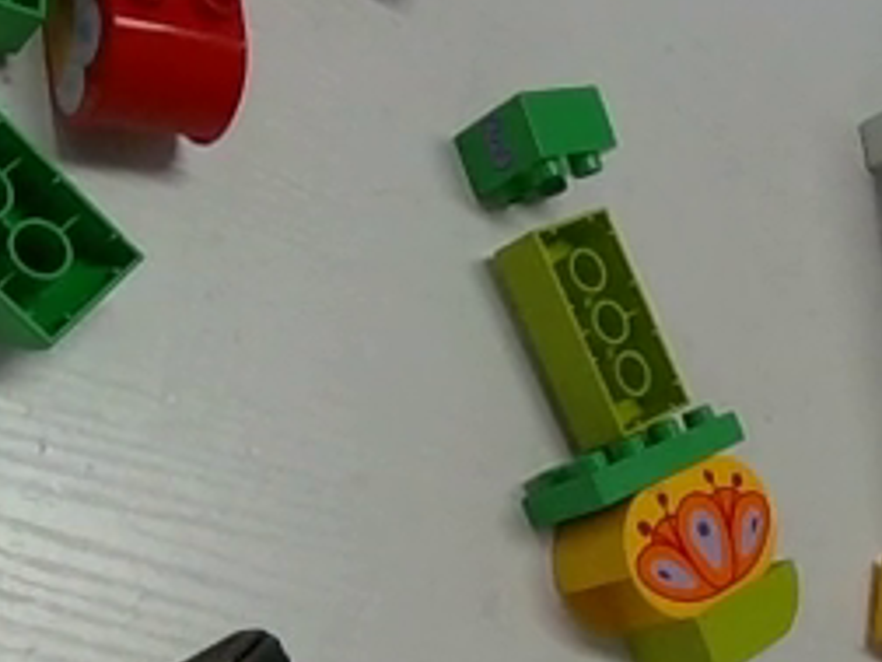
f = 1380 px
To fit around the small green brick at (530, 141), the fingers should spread 27 millimeters.
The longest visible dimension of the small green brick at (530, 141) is 44 millimeters.
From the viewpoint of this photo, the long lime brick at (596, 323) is 394 millimeters away.
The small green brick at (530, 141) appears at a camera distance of 380 millimeters.
